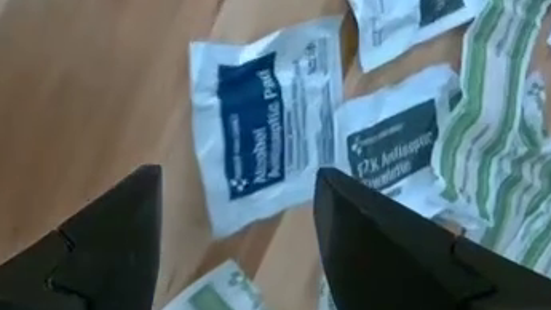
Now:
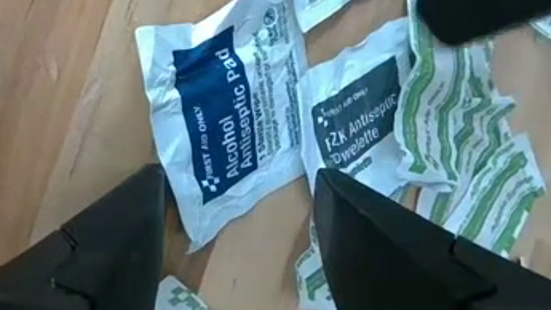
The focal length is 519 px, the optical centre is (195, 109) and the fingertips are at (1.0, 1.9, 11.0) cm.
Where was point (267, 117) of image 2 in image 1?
[298, 135]
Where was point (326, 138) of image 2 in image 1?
[359, 164]
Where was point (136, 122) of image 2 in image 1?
[185, 119]
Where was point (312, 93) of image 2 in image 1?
[348, 123]
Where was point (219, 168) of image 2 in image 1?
[248, 171]
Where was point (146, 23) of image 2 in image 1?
[200, 39]
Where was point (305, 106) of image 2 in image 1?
[341, 133]
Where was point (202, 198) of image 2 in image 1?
[229, 196]
